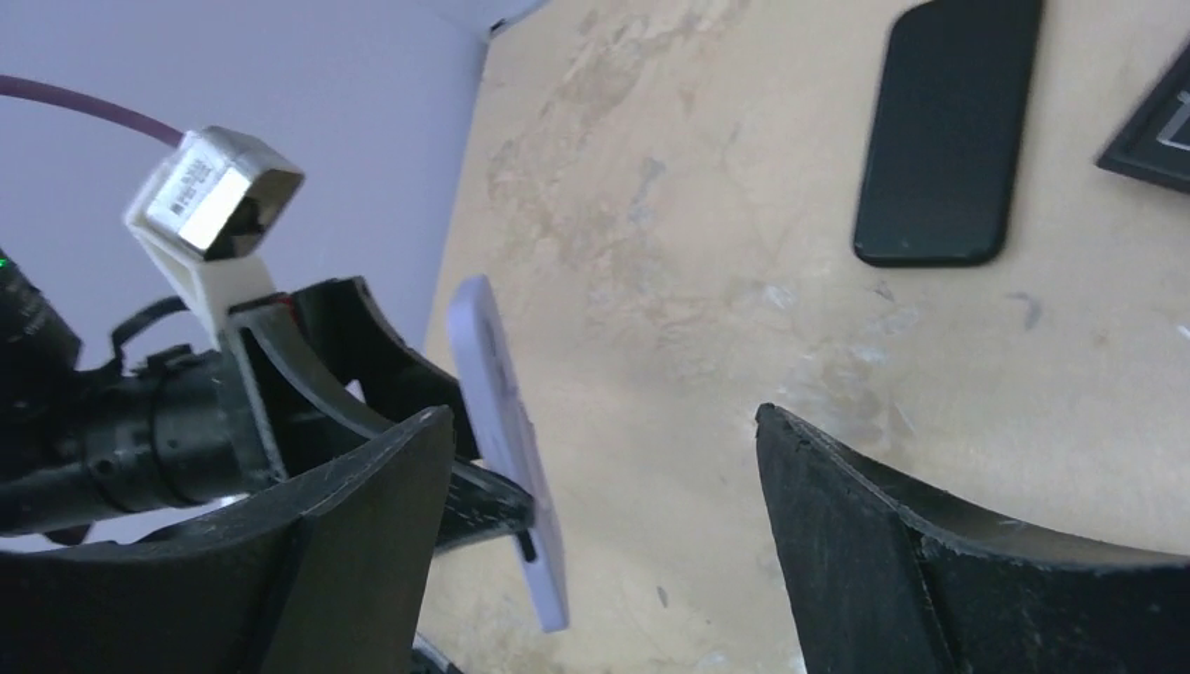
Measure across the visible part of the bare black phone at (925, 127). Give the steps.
Actual size ≈ 7.7 cm
Endpoints: (873, 119), (1018, 143)
Apparent size = sqrt((1018 - 873)^2 + (143 - 119)^2) = 147 px
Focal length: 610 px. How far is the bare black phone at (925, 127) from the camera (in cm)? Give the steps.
Depth = focal length * actual size / apparent size = 610 * 7.7 / 147 = 32.0 cm
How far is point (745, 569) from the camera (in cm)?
36.1
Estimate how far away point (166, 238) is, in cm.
20.3
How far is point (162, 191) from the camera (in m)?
0.201
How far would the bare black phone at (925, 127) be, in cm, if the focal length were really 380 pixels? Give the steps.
Depth = focal length * actual size / apparent size = 380 * 7.7 / 147 = 19.9 cm
